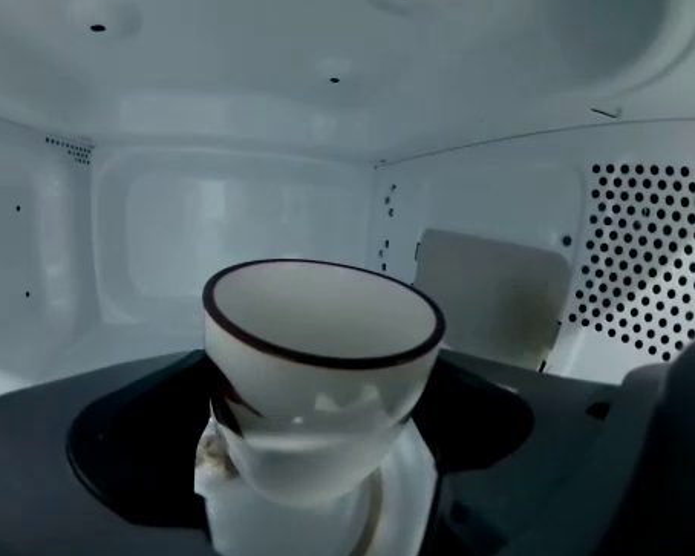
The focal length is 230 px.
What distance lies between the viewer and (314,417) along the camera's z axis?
8.4 centimetres

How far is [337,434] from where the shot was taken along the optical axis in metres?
0.088

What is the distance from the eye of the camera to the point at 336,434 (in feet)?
0.290

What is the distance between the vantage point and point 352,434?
0.090 m

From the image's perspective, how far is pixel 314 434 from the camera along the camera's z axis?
87mm
